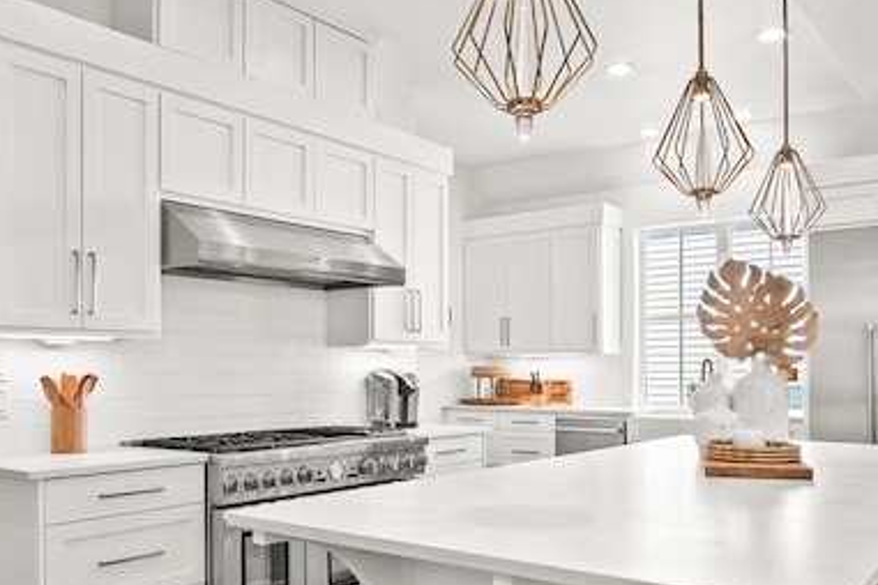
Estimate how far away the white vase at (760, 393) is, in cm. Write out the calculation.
Edges: (761, 357), (761, 435)
Actual size ≈ 25.8 cm
Apparent size = 435 - 357 = 78 px
Focal length ≈ 840 px
Distance = focal length * actual size / apparent size = 840 * 25.8 / 78 = 277.8 cm
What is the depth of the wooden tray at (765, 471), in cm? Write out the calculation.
Edges: (704, 470), (813, 470)
Actual size ≈ 33.1 cm
Apparent size = 813 - 704 = 109 px
Distance = focal length * actual size / apparent size = 840 * 33.1 / 109 = 255.1 cm
